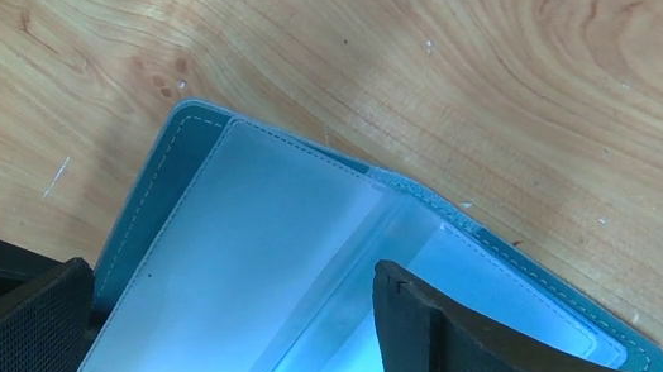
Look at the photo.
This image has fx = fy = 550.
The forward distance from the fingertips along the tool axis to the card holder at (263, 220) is 1.5 cm.
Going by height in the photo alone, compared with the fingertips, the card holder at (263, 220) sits higher.
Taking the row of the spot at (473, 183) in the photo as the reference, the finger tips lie below it.
